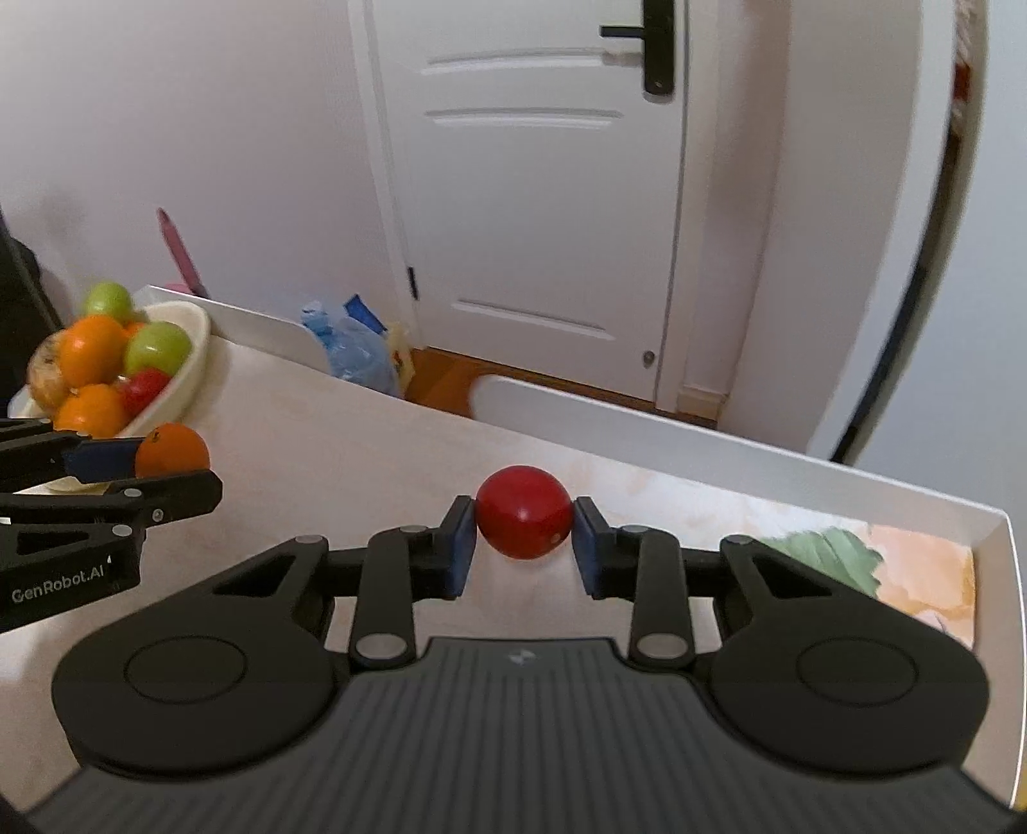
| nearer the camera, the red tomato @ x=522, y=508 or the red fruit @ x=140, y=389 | red tomato |
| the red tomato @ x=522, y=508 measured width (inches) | 1.1 |
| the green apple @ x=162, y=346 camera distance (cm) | 24.6 |
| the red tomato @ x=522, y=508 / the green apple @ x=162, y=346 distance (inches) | 10.5 |
